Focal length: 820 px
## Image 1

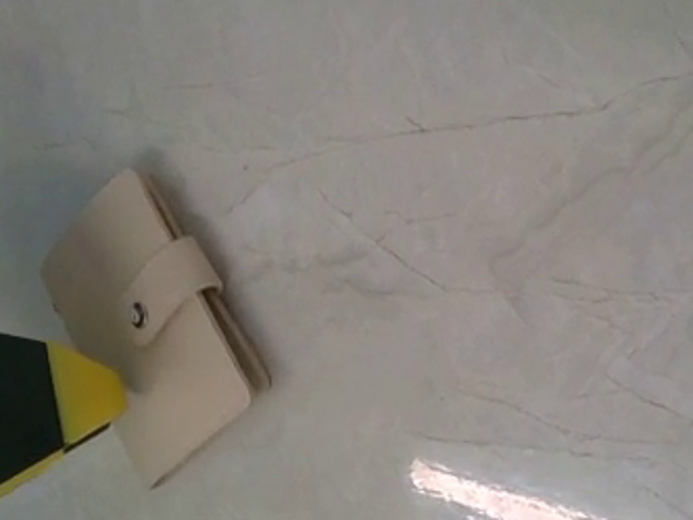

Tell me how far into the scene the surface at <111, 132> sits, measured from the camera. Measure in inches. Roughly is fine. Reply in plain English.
14 inches, roughly.
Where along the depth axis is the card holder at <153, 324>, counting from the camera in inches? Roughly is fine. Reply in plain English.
Close to 12 inches.
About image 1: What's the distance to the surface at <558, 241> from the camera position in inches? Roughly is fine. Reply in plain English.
I'd say 9 inches.
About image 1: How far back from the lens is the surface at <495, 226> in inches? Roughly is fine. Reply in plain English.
I'd say 10 inches.
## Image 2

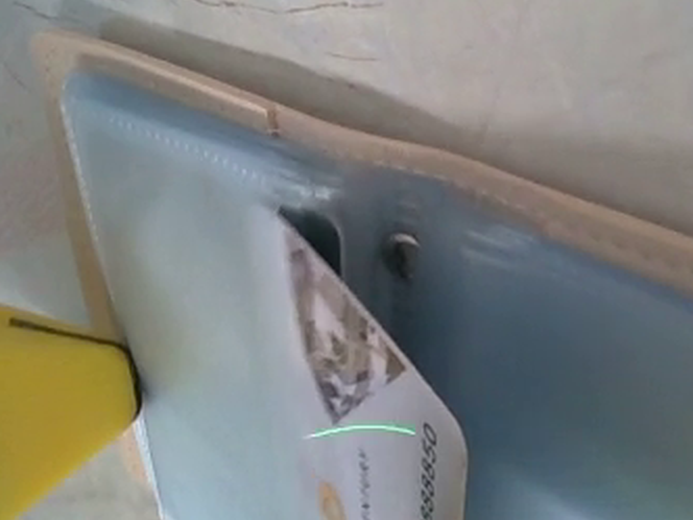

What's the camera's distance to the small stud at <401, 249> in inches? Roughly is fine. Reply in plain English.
Estimated at 4 inches.
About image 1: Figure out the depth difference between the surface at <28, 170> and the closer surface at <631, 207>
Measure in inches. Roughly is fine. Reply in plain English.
The surface at <28, 170> sits 6 inches further back.
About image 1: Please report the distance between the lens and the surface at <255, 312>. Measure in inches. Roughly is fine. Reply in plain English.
It's 12 inches away.
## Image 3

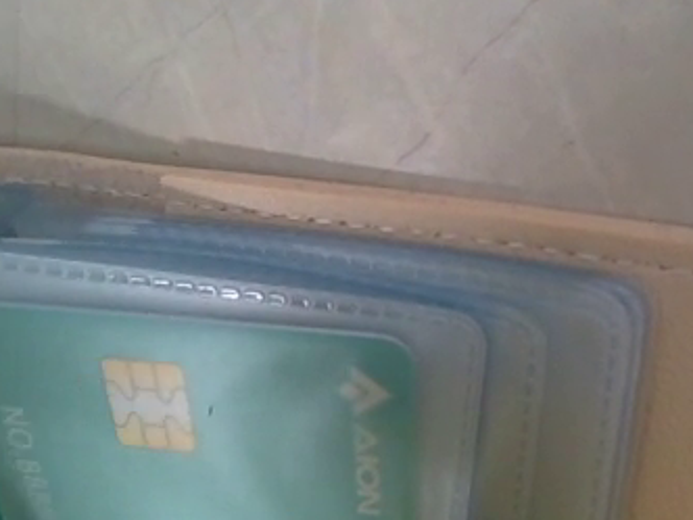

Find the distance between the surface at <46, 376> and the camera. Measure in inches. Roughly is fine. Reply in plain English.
Looks like 3 inches.
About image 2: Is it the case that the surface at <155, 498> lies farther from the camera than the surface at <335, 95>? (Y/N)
Y.
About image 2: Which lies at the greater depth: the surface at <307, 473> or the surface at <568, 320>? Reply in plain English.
The surface at <307, 473> sits farther back.
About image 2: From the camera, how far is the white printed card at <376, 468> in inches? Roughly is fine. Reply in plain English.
Approximately 4 inches.
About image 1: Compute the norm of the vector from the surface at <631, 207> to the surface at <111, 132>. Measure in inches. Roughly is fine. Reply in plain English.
The distance is about 9 inches.
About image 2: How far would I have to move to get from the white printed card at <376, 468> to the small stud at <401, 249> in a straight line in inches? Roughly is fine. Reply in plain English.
My estimate is 1 inch.
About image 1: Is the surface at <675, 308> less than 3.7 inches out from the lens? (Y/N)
N.
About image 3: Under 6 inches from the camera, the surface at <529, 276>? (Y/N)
Y.
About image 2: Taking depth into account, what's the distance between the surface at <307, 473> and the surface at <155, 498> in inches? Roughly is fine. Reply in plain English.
Best guess: 3 inches.
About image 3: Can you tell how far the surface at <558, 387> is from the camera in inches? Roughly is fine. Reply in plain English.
I'd say 3 inches.
